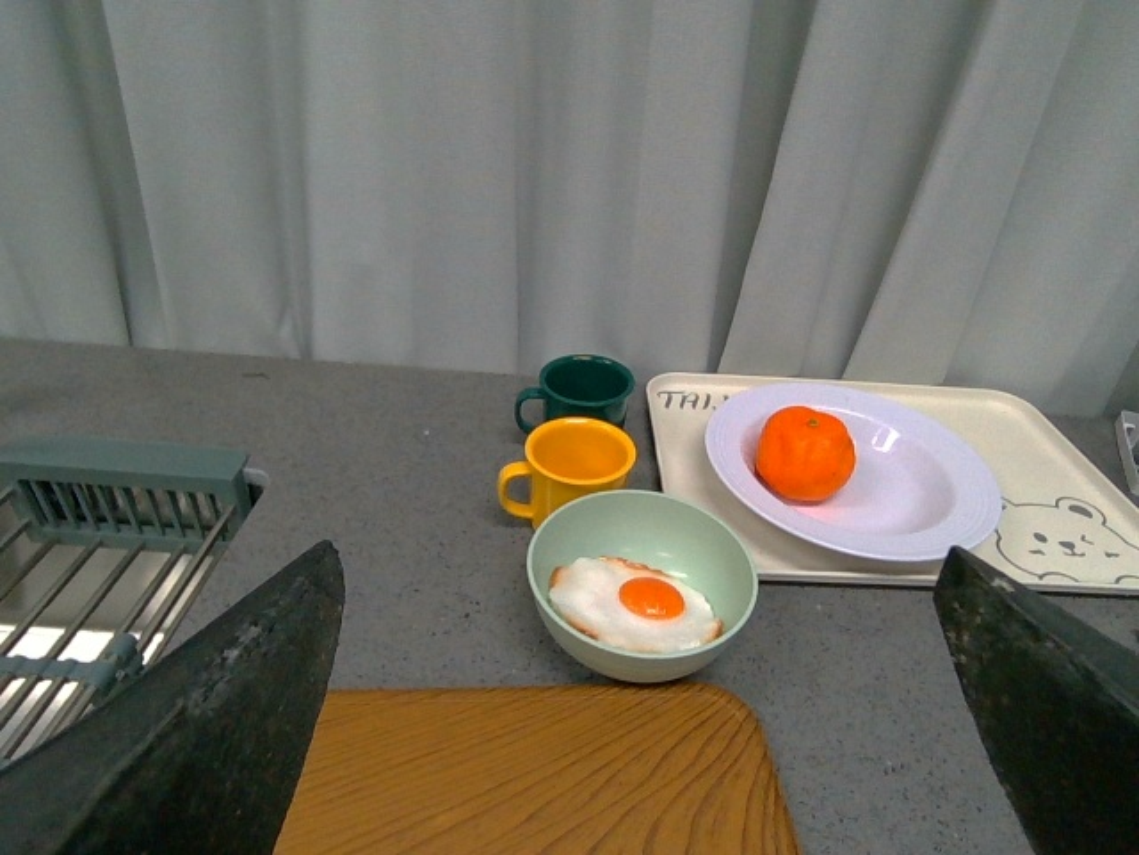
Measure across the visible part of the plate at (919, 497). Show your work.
Real span ≈ 22.8 cm
Opposite edges: (708, 423), (997, 519)
Span in pixels = √((997 − 708)² + (519 − 423)²) = 305 px
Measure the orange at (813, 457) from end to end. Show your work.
Real span ≈ 7.3 cm
Opposite edges: (758, 441), (854, 470)
Span in pixels = √((854 − 758)² + (470 − 441)²) = 100 px
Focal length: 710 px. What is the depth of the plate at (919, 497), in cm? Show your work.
Distance from the camera = focal length × real span ÷ span in pixels = 710 × 22.8 ÷ 305 = 53.1 cm
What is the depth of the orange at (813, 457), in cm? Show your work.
Distance from the camera = focal length × real span ÷ span in pixels = 710 × 7.3 ÷ 100 = 51.8 cm
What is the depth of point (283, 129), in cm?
60.9
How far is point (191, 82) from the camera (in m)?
0.57
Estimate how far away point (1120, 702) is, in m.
0.07
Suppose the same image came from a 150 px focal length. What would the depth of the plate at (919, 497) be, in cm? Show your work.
Distance from the camera = focal length × real span ÷ span in pixels = 150 × 22.8 ÷ 305 = 11.2 cm
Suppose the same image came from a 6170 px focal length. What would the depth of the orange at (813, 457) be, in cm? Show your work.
Distance from the camera = focal length × real span ÷ span in pixels = 6170 × 7.3 ÷ 100 = 450.4 cm
